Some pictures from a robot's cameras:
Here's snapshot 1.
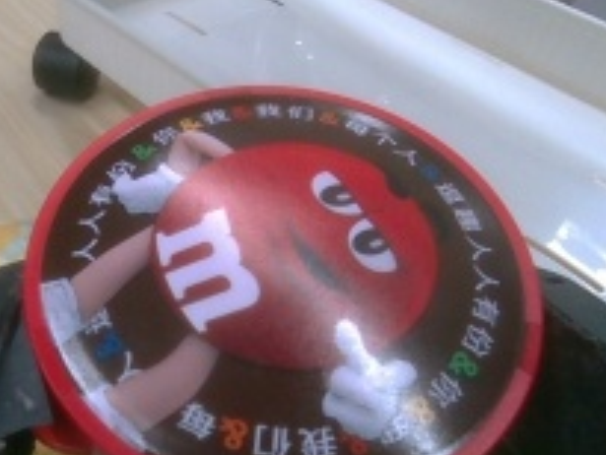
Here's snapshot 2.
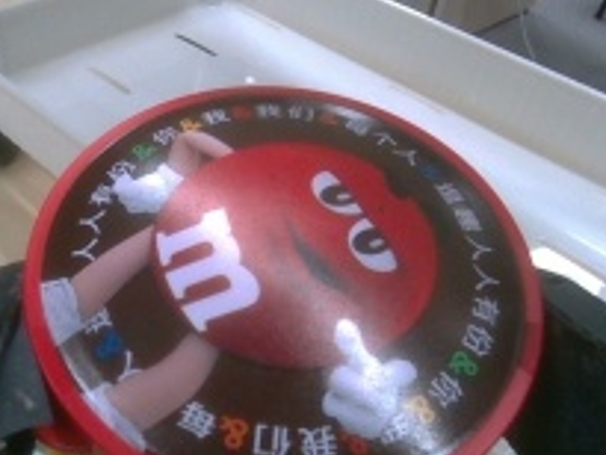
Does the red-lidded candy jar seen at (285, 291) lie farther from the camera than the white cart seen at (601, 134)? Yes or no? no
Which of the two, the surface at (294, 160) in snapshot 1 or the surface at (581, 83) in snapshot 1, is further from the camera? the surface at (581, 83) in snapshot 1
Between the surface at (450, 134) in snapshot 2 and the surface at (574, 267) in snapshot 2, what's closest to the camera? the surface at (574, 267) in snapshot 2
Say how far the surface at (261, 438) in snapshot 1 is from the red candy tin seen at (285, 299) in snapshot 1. 0.017 m
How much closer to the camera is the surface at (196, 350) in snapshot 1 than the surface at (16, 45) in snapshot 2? 0.242 m
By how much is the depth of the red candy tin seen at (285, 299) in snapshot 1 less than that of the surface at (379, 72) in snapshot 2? 0.306 m
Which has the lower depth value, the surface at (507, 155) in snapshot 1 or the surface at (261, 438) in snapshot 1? the surface at (261, 438) in snapshot 1
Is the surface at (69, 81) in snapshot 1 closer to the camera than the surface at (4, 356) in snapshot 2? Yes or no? no
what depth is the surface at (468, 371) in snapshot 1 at 0.078 m
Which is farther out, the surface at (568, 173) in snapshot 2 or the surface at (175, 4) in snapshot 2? the surface at (175, 4) in snapshot 2
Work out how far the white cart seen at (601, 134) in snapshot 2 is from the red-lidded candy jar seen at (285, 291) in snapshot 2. 0.288 m
